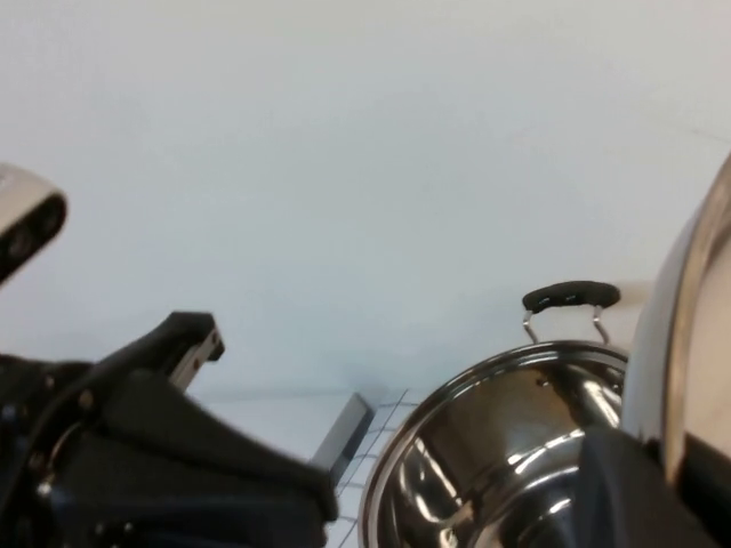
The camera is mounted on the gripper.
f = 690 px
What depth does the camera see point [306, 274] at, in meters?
0.754m.

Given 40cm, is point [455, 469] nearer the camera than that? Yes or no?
No.

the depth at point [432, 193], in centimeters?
59.2cm.

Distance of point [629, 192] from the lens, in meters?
0.503m.

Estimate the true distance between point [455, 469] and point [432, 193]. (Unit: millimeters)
235mm.

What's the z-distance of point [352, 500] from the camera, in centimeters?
74.2cm.

